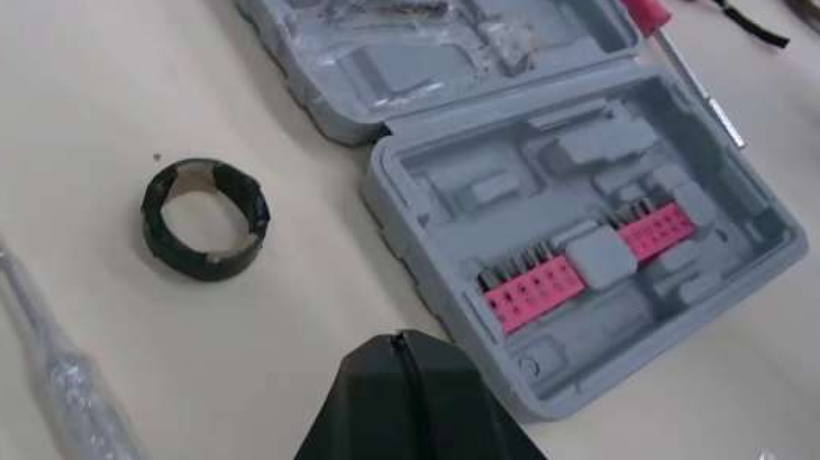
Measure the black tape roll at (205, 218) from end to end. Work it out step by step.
Actual span ≈ 4.2 cm
Edges: (144, 198), (264, 238)
Span in pixels = √((264 - 144)² + (238 - 198)²) = 126 px
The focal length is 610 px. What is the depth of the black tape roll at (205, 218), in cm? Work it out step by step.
Depth = focal length · actual span / span in pixels = 610 · 4.2 / 126 = 20.3 cm
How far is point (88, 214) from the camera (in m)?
0.209
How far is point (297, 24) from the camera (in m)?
0.273
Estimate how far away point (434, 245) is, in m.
0.222
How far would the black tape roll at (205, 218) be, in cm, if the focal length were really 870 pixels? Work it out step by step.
Depth = focal length · actual span / span in pixels = 870 · 4.2 / 126 = 29.0 cm
